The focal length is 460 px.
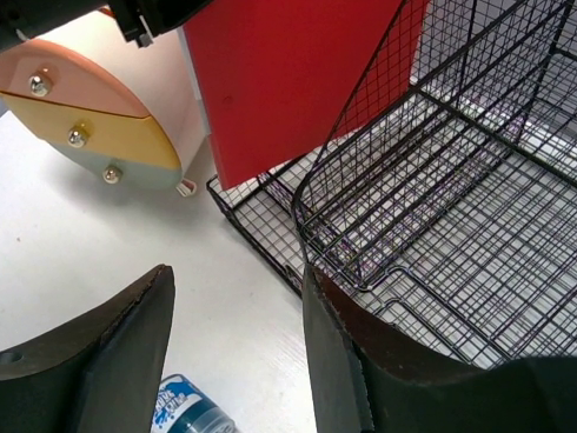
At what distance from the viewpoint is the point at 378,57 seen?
1.415 feet

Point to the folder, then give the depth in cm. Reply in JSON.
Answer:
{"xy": [316, 42], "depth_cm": 39.2}

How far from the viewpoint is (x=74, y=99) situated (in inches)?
17.80

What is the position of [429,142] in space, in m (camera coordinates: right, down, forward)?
(0.170, -0.089, 0.575)

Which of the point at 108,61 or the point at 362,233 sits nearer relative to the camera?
the point at 108,61

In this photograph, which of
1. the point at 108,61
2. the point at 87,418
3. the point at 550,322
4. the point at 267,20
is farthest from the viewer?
the point at 550,322

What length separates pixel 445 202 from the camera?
52.7 centimetres

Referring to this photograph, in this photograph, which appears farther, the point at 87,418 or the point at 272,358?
the point at 272,358

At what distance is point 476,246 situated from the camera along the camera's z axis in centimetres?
49.5

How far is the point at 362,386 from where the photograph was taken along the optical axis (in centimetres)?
7.1

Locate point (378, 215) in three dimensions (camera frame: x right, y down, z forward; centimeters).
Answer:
(10.2, 0.0, 53.4)

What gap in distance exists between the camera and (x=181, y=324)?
1.670 ft

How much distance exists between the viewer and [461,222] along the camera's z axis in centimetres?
51.2

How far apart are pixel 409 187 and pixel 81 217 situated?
43.0 cm

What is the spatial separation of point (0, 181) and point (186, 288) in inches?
15.15

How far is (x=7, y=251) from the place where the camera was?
23.99 inches

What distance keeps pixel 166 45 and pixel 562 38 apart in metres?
0.381

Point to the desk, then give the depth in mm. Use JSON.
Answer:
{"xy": [22, 242], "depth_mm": 612}

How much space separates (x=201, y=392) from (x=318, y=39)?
338 millimetres
